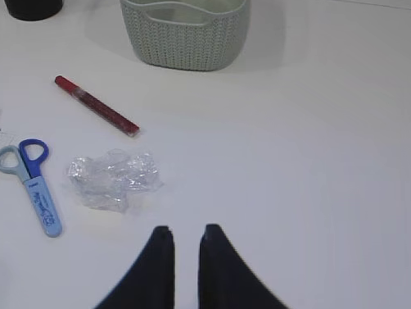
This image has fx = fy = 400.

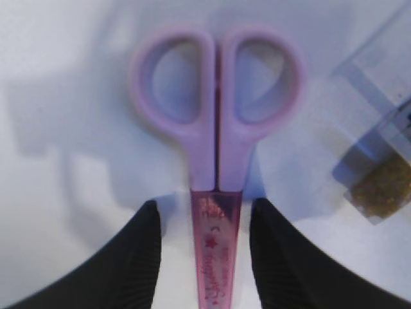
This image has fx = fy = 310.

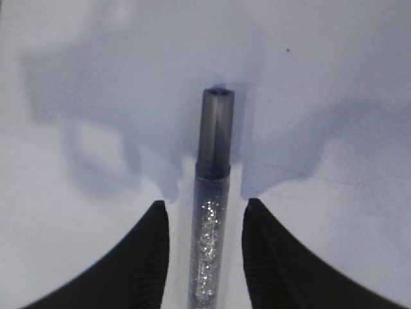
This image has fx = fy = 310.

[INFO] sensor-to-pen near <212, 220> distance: 13 cm
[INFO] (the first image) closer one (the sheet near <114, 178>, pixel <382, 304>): pixel <382, 304>
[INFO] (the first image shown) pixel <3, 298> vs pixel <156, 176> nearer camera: pixel <3, 298>
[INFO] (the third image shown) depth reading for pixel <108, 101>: 12 cm
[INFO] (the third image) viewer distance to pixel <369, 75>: 11 cm
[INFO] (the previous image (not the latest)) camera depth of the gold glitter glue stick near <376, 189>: 10 cm
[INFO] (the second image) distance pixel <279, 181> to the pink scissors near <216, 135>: 3 cm
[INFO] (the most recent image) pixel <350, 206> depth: 14 cm
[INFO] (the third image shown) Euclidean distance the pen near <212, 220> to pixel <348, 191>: 6 cm
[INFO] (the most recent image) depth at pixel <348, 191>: 13 cm
